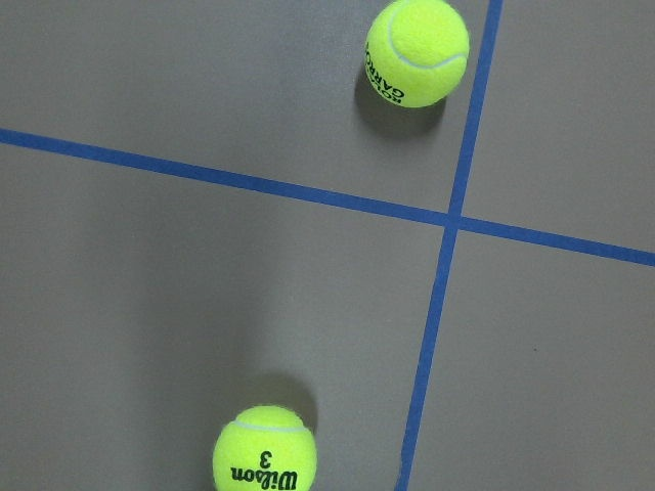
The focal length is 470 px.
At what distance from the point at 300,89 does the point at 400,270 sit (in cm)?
15.3

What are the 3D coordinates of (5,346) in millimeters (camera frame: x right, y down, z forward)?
(-234, 74, 341)

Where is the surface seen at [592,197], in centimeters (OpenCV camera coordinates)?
(20.1, -3.5, 35.8)

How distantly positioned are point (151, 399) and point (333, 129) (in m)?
0.240

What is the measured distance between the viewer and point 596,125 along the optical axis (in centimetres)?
35.6

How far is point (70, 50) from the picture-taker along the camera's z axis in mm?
337

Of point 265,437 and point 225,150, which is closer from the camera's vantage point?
point 265,437

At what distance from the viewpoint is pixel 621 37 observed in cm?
35.5

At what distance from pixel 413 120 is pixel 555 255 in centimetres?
14.8

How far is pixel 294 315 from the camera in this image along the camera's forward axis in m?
0.351

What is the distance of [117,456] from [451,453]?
0.821 feet

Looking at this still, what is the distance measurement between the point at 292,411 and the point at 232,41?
0.276 metres

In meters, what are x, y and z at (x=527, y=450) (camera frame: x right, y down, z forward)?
(0.153, 0.159, 0.362)

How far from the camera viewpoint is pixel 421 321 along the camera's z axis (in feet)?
1.166

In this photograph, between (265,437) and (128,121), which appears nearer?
(265,437)

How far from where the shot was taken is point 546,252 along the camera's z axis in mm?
358

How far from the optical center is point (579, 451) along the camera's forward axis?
0.364m

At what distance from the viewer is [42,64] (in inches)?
13.25

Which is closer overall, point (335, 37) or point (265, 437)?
point (265, 437)

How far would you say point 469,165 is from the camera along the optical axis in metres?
0.353

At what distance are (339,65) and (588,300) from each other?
25.9cm
